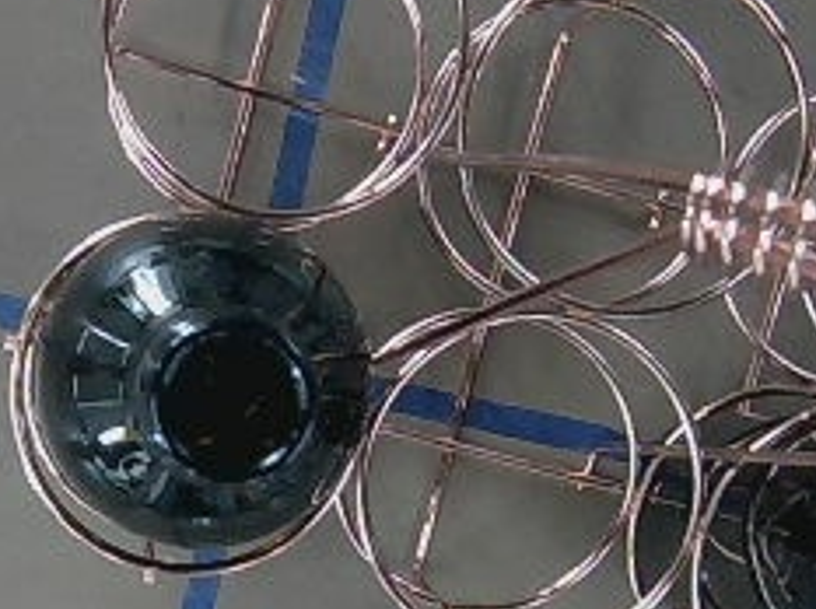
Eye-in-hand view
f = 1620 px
If the hand sits mid-frame, which side of it, right or left, has more room to spare because of the bottle at (x=197, y=397)?
Right.

Compared with the left side of the image, does the right side show more or less of the bottle at (x=197, y=397)?
Less.

